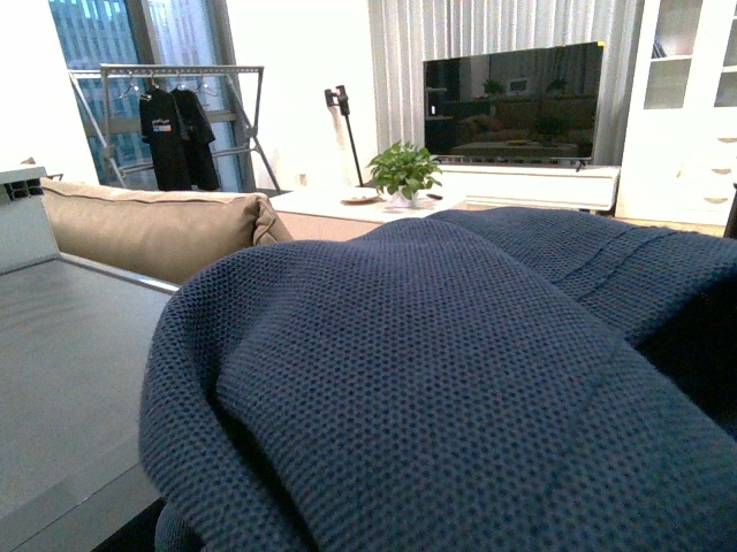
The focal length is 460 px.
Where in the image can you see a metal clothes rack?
(174, 70)

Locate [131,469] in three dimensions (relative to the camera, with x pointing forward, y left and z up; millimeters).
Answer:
(228, 118, -94)

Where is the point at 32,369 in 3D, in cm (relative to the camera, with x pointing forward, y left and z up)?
(34.2, 25.1, -6.5)

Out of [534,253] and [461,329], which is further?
[534,253]

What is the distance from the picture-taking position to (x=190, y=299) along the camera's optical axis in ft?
0.231

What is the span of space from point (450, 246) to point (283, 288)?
0.028 m

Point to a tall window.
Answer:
[98,35]

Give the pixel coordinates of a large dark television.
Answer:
(513, 97)

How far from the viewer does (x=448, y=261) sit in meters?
0.072

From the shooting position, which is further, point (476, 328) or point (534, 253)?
point (534, 253)

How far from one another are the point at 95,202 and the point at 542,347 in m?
1.006

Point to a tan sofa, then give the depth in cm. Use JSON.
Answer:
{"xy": [151, 230], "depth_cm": 76.9}

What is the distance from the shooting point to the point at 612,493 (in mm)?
51

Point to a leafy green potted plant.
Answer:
(403, 171)

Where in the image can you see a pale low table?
(328, 206)

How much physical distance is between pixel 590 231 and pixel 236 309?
0.063m

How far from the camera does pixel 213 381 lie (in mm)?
67

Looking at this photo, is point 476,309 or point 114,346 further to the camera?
point 114,346

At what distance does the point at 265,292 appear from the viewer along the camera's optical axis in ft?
0.239

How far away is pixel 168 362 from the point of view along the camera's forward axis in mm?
66

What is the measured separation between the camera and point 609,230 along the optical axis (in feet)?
0.264

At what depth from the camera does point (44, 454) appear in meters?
0.247
